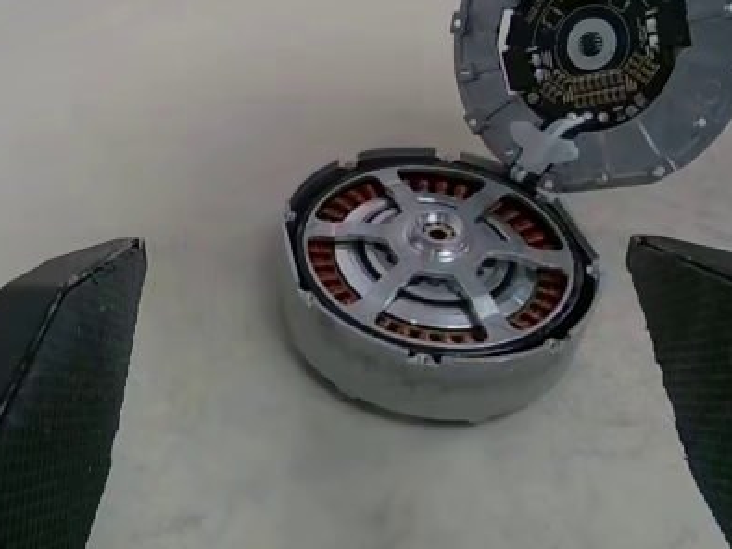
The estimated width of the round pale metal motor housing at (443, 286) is 8 cm.
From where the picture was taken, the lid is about 19 cm away.
